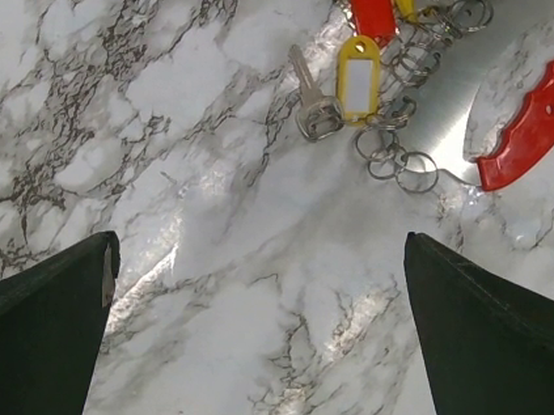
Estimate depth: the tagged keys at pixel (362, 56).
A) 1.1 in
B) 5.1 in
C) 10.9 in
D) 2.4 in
C)
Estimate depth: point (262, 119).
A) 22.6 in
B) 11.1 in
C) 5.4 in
B)
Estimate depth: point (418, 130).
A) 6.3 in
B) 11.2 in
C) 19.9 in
B)
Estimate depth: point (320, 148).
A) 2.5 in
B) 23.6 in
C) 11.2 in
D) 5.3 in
C)
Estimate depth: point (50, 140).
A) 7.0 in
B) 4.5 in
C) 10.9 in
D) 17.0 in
C)
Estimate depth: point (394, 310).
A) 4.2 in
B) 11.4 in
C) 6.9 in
B)
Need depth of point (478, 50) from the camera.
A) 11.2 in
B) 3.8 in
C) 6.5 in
A)
